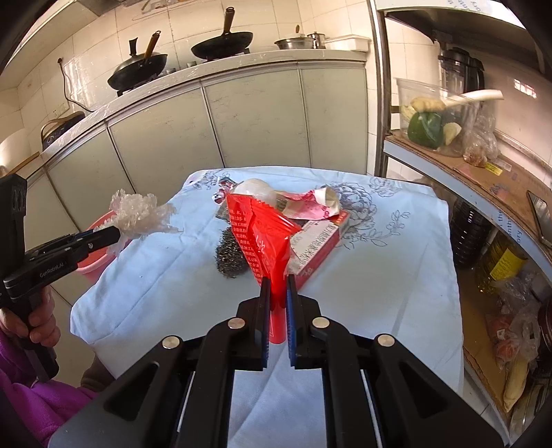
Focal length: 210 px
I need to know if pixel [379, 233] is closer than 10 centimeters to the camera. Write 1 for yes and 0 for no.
0
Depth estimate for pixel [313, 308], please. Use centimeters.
Depth: 9.1 centimeters.
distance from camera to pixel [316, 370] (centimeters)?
Pixel [316, 370] sits about 15.6 centimeters away.
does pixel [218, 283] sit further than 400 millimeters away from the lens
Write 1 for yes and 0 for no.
0
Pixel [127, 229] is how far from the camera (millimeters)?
Pixel [127, 229] sits about 177 millimeters away.
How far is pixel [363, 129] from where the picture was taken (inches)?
Close to 38.4 inches.
